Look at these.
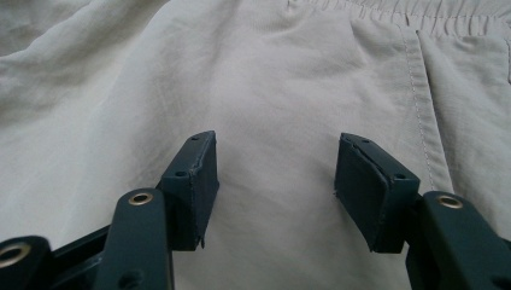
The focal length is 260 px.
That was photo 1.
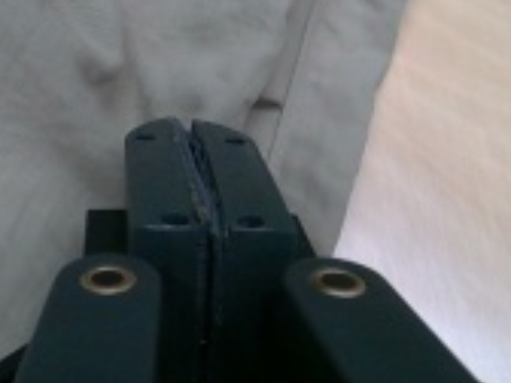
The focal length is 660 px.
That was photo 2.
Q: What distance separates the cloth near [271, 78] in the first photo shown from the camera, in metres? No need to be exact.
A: 0.17
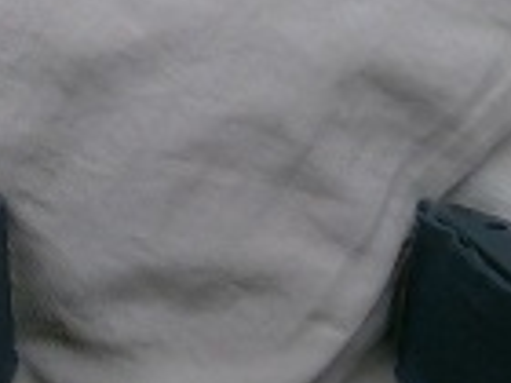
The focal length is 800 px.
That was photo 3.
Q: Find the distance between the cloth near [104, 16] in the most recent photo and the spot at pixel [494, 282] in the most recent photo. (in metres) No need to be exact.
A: 0.06
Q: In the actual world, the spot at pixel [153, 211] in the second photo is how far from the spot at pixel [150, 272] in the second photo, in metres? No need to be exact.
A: 0.01
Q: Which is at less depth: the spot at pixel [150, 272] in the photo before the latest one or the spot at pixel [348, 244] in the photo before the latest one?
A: spot at pixel [150, 272] in the photo before the latest one
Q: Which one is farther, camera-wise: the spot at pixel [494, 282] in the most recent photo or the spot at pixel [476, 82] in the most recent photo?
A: spot at pixel [476, 82] in the most recent photo
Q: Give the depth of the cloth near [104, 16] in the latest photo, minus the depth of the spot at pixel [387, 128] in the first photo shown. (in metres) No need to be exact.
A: -0.05
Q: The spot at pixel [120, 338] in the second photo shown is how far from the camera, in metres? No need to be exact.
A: 0.06
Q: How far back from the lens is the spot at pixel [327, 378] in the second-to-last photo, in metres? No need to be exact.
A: 0.06
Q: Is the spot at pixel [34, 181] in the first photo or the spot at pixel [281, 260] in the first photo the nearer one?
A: spot at pixel [281, 260] in the first photo
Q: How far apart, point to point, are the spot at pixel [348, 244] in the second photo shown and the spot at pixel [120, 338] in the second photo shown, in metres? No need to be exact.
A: 0.06
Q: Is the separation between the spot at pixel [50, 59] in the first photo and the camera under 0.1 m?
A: No.
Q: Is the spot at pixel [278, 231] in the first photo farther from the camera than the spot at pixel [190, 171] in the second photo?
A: Yes.
